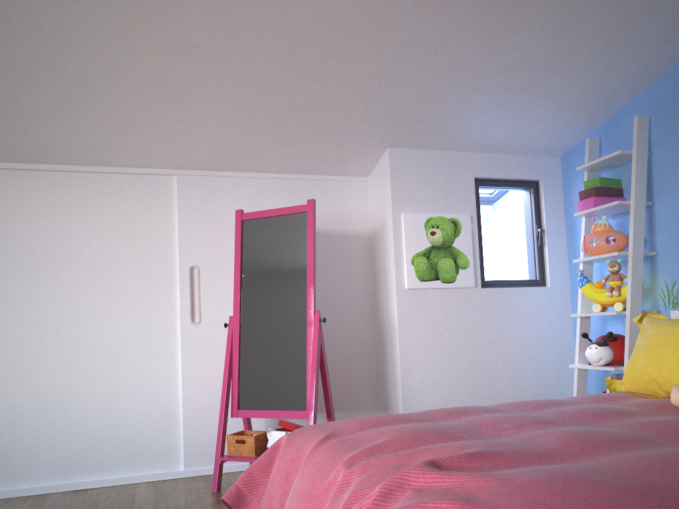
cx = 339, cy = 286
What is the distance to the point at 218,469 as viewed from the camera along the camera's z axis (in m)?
2.98

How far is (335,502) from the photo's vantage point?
1464 mm

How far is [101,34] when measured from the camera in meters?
2.34

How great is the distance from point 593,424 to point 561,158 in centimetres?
244

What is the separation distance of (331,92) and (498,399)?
2025 mm

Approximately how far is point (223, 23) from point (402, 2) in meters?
0.73

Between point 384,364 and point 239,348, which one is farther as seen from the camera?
point 384,364

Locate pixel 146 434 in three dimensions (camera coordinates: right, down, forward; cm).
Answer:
(-108, 82, 328)

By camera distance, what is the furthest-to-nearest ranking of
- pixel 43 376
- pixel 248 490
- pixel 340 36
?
pixel 43 376 > pixel 340 36 > pixel 248 490

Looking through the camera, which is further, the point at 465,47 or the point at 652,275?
the point at 652,275

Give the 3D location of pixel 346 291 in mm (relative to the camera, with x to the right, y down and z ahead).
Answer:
(44, 28, 3686)

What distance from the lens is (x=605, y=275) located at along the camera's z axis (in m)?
3.47

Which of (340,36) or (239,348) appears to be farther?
(239,348)

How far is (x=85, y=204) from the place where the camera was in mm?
3282

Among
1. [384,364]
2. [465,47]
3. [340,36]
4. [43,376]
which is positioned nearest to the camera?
[340,36]

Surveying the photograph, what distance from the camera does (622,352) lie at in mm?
3041

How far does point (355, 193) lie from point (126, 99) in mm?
1523

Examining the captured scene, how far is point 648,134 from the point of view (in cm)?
315

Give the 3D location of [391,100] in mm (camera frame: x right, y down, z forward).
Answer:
(266, -953, 3001)

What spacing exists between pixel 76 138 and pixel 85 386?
4.34ft

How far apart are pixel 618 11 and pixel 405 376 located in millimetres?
2069

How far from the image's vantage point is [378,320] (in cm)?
365

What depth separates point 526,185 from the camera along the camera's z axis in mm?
3769
